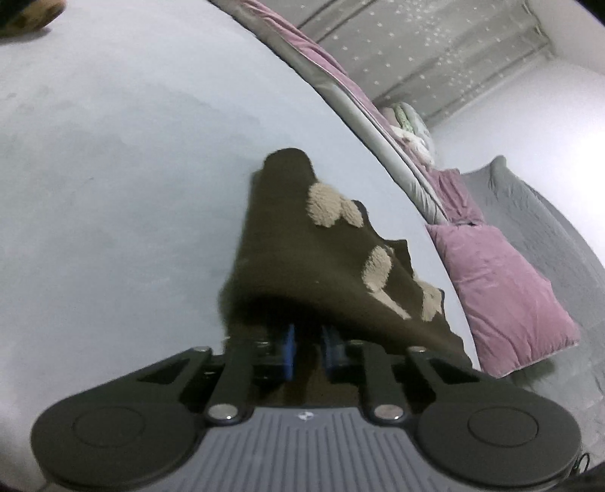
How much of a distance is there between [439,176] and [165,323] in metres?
1.69

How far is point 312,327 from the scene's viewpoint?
14.8cm

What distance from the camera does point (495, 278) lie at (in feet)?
2.49

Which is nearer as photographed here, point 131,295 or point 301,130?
point 131,295

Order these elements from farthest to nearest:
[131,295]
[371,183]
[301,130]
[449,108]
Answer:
[449,108] > [371,183] > [301,130] > [131,295]

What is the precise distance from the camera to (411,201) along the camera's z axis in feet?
3.48

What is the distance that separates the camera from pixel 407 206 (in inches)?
34.76

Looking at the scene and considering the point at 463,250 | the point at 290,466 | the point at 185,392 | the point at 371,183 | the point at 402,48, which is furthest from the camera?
the point at 402,48

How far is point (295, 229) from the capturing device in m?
0.18

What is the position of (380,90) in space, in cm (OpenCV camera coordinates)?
(62.6, -142.5, 196.4)

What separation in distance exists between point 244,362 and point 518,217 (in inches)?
60.79

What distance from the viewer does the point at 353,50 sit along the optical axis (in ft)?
5.64

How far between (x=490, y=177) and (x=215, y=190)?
69.41 inches

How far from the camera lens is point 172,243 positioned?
143 millimetres

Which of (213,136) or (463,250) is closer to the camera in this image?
(213,136)

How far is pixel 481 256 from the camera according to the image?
2.742ft

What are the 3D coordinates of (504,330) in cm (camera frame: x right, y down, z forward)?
(57.8, 19.7, 64.9)

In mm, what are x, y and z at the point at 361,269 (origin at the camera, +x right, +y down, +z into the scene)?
(49, 7, 244)

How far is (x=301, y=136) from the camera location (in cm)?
41.9

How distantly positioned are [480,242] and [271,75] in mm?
876

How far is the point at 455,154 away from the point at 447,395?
7.604ft

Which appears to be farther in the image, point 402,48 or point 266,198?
point 402,48

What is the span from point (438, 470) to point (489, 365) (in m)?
0.82
